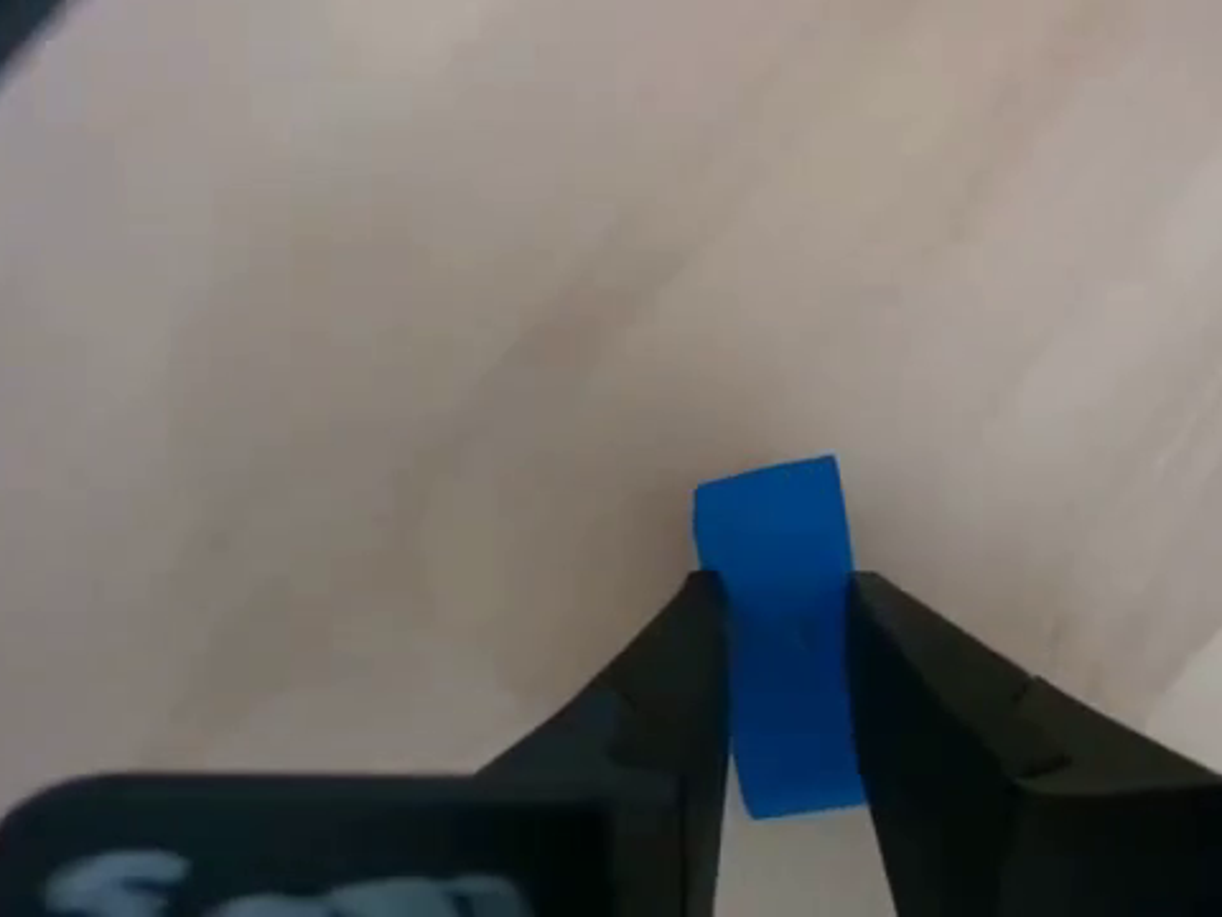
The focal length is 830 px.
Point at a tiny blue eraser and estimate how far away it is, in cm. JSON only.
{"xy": [775, 612], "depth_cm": 10.5}
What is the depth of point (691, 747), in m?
0.063
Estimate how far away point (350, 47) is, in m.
0.117
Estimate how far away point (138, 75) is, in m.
0.117
